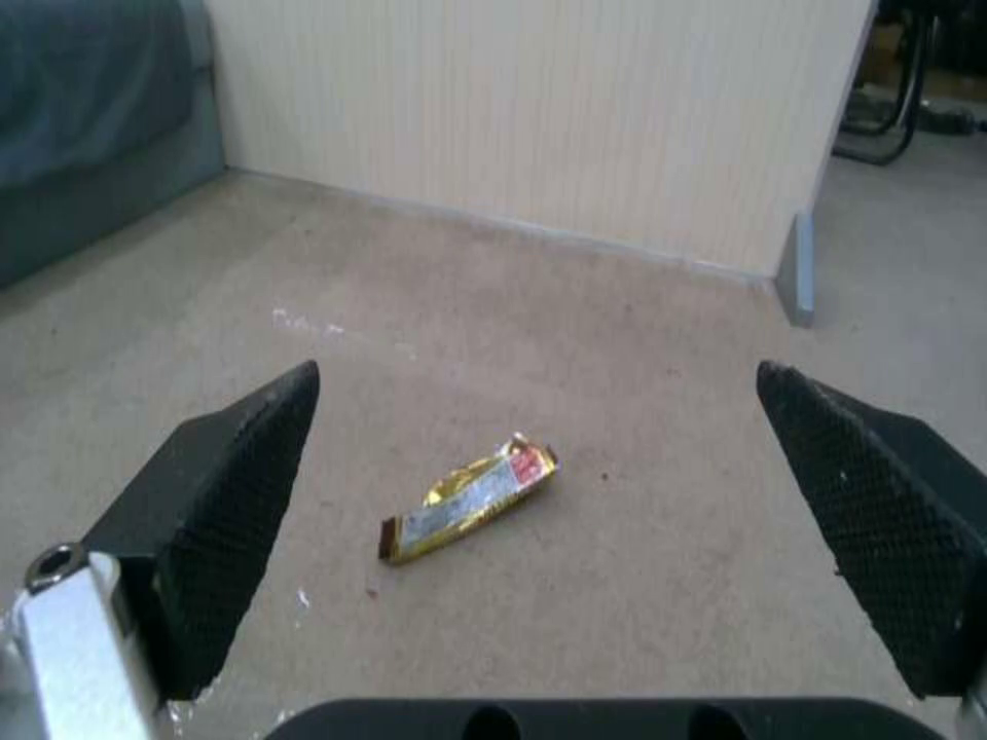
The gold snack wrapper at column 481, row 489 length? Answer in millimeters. close to 191mm
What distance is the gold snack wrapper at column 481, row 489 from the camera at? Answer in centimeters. Close to 49.5cm.
